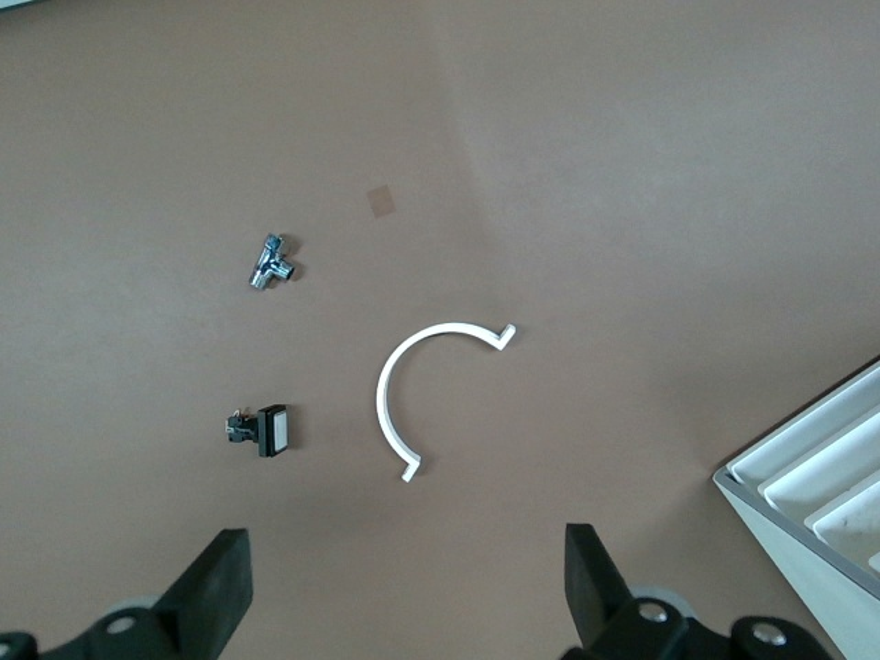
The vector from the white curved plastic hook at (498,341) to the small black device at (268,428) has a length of 25.6 cm.
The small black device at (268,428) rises 3.1 cm from the tabletop.
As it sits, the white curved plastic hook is 2.0 cm tall.
